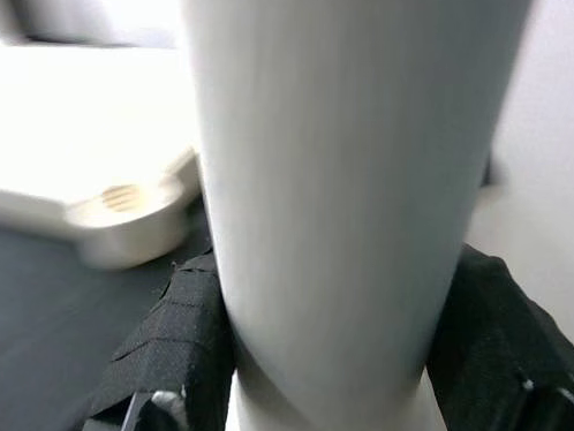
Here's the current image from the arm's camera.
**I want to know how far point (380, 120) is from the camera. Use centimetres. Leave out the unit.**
5.2

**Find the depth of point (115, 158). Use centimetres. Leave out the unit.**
35.2

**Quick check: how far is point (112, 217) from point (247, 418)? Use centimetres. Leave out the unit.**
22.3

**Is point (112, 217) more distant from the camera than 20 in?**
No.

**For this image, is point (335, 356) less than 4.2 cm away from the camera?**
No.

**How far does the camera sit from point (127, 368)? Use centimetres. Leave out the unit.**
6.4

